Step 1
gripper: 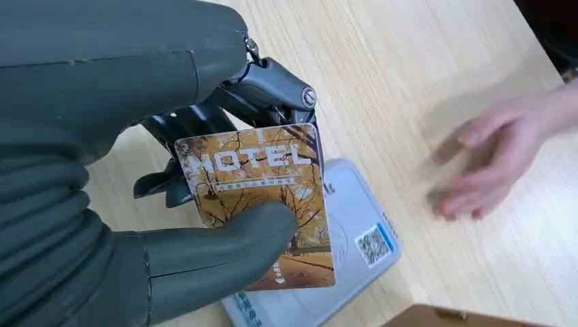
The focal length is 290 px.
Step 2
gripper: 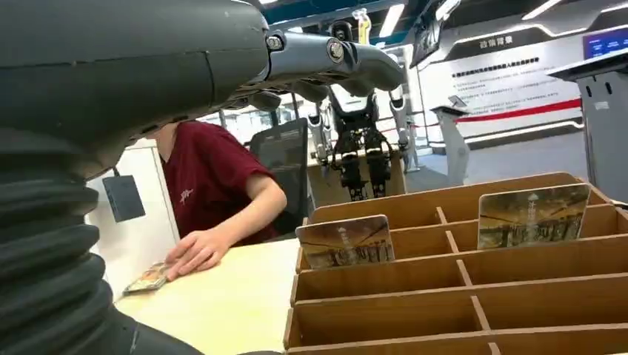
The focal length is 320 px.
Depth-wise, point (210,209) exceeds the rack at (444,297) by 627 mm.
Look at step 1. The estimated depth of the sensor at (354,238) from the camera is 196 mm.
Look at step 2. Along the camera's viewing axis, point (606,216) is 188 mm out.
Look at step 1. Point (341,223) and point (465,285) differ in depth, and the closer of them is point (341,223).
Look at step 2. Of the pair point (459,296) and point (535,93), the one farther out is point (535,93).
